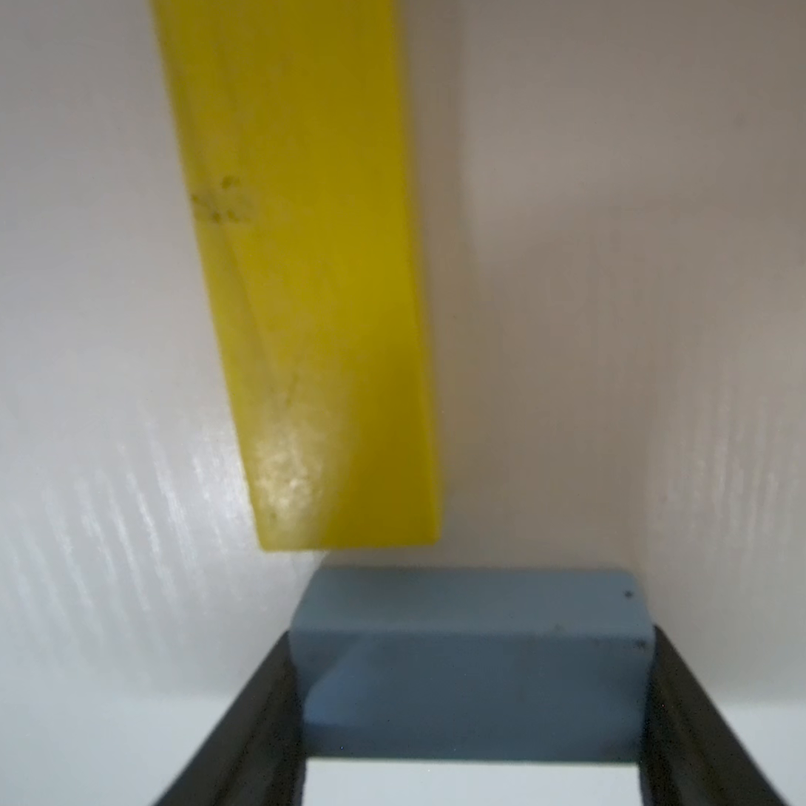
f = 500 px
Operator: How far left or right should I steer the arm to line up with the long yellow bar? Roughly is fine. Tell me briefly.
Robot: Looks like 22 millimetres left.
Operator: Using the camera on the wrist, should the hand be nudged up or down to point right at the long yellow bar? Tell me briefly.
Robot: Up in the wrist-cam view.
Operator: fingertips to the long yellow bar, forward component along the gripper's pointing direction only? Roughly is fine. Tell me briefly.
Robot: That'd be 7 millimetres.
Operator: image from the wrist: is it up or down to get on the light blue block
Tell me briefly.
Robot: It's up.
